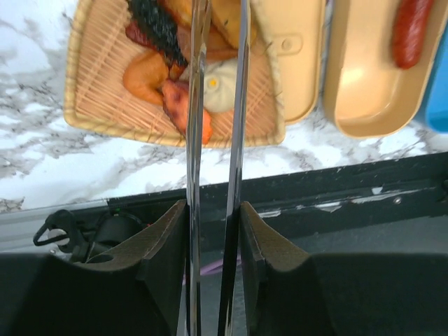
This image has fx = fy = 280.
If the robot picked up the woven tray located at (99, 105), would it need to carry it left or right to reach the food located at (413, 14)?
right
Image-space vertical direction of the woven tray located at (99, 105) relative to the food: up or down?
down
